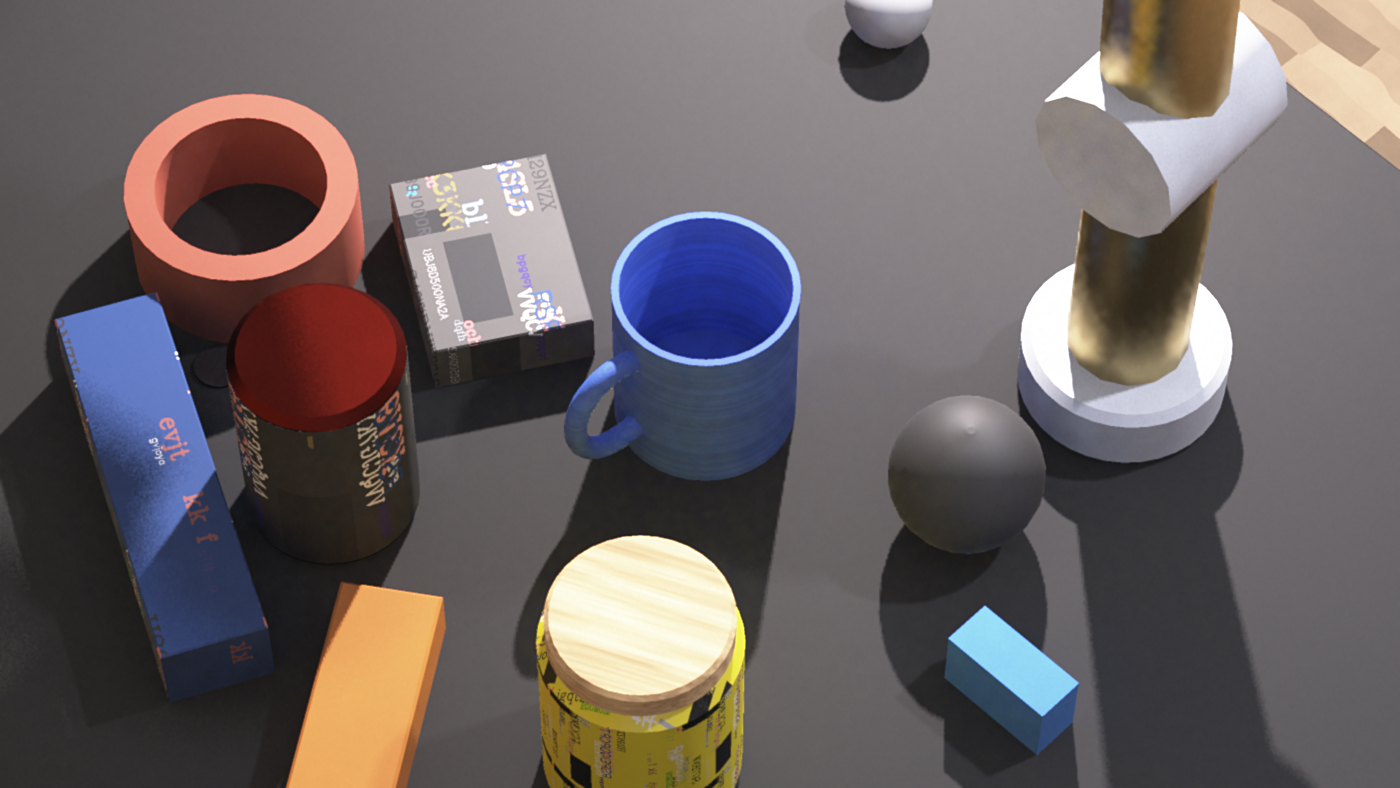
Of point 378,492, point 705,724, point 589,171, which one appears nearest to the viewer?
point 705,724

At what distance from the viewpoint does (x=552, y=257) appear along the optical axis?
181.6cm

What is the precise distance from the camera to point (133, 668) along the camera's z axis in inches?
68.11

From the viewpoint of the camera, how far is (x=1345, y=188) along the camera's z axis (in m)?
1.87

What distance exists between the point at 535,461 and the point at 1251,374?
317 mm

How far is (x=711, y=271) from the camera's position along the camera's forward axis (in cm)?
178.7

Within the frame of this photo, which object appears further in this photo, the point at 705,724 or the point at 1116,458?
the point at 1116,458

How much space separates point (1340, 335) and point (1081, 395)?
0.450 ft

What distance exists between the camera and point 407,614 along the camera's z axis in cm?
171.4

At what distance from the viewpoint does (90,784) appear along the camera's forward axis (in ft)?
5.57

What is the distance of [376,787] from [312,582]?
0.12 m

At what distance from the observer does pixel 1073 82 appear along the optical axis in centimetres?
163.7

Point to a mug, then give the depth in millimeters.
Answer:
[703,315], 1814 millimeters

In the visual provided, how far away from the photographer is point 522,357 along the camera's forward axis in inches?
71.15

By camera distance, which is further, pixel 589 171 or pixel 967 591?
pixel 589 171

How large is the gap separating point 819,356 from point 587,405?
0.14 m

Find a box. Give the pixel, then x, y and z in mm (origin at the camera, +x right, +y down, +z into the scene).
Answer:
(165,498), at (-224, 44, 1733)

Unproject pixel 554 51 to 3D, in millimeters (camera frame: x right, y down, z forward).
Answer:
(-67, -159, 1917)

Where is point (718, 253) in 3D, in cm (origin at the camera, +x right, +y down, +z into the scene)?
(0.8, -6.0, 177.5)
